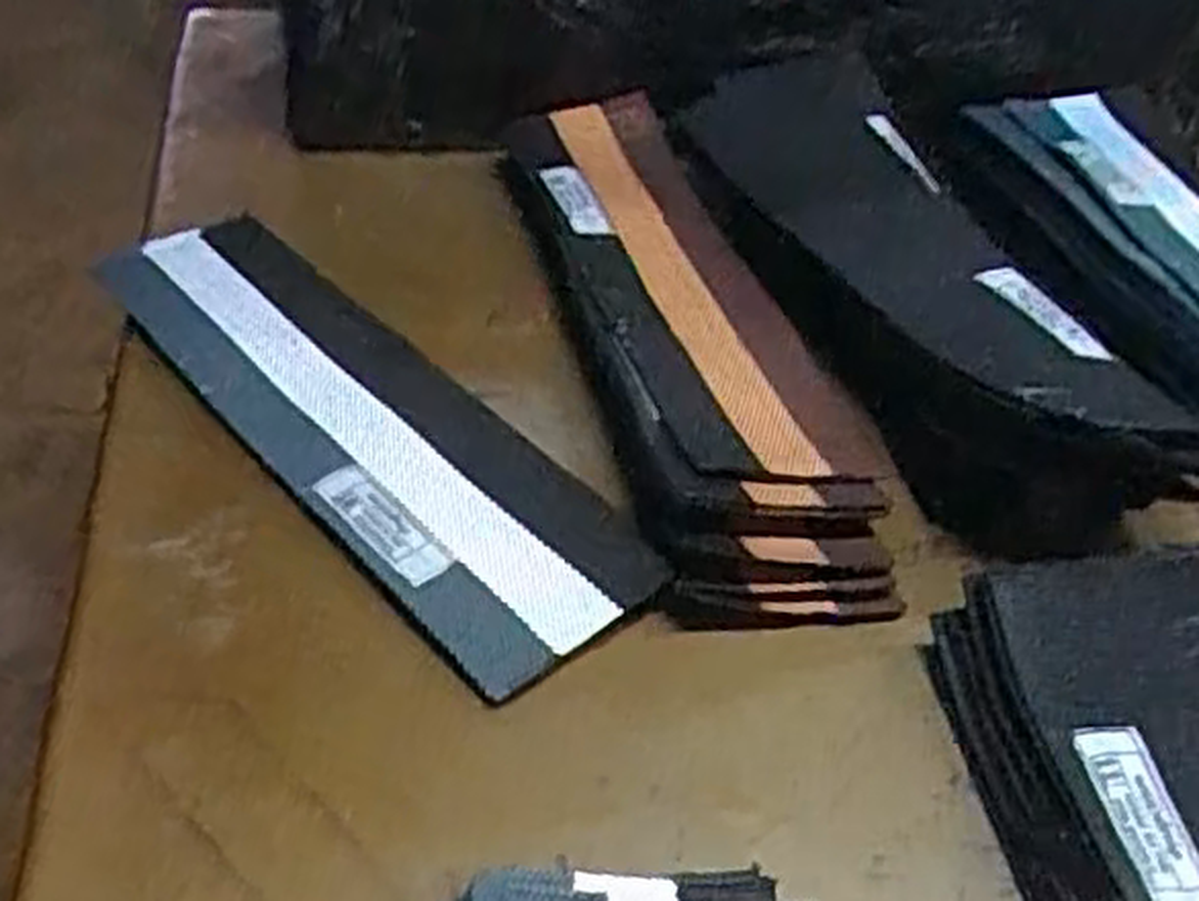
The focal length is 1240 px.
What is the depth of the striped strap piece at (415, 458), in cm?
46.3
